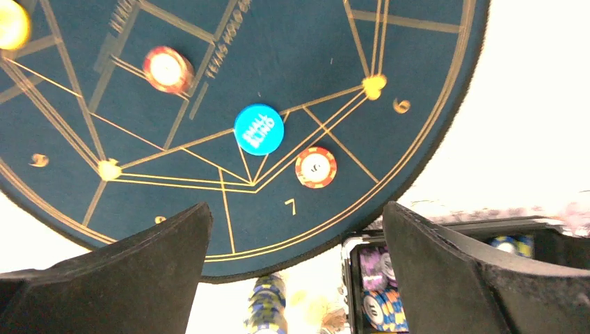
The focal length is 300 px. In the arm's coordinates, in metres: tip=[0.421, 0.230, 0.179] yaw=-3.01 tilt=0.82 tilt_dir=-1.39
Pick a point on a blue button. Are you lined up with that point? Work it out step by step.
Blue button: at (259, 126)
Spot straight below the gripper: (306, 180)
Offset right in the image ≈ -0.047 m
Offset up in the image ≈ 0.054 m
Image right, in the arm's axes = (cos(yaw), sin(yaw)) = (cos(-3.01), sin(-3.01)) = (-0.991, -0.131)
Image up, in the arm's axes = (-sin(yaw), cos(yaw)) = (0.131, -0.991)
Move = offset right × image right + offset up × image up = -0.047 × (-0.991, -0.131) + 0.054 × (0.131, -0.991) = (0.054, -0.047) m
Target = tip + move = (0.421, 0.230) + (0.054, -0.047) = (0.475, 0.183) m
Length of the move = √(0.054² + (-0.047)²) = 0.072 m
Lined up (within 0.02 m)? 0.072 ≥ 0.02, so no
